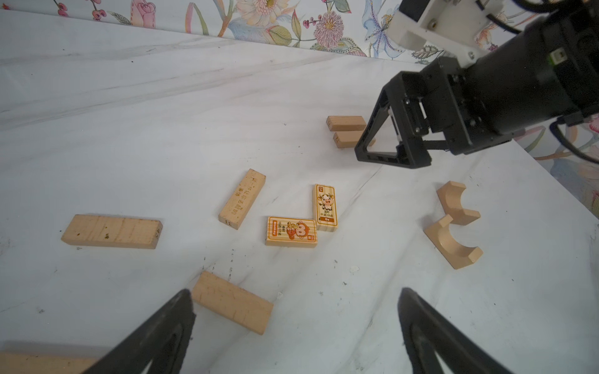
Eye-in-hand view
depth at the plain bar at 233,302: 19.6 centimetres
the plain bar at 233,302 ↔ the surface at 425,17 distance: 28.8 centimetres
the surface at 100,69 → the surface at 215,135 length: 22.3 centimetres
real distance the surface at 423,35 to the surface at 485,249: 31.3 centimetres
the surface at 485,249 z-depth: 32.1 centimetres
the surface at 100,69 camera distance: 34.4 centimetres
